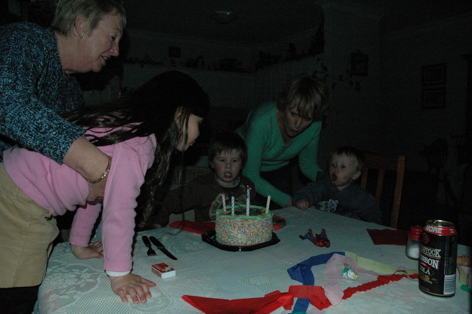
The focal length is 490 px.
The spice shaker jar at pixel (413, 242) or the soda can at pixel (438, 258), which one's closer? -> The soda can.
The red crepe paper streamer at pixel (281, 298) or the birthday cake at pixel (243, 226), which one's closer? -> The red crepe paper streamer.
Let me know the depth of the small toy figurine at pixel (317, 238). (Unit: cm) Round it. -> 130cm.
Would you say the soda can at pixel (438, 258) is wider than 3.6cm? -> Yes.
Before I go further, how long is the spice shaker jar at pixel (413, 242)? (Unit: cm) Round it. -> 8cm.
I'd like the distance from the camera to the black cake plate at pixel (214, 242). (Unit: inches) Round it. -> 50in.
